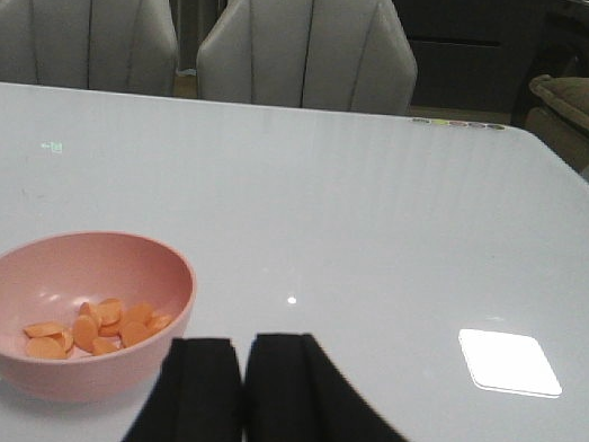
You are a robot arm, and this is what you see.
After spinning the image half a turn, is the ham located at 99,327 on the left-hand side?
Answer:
no
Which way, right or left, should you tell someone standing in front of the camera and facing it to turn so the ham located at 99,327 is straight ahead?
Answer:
right
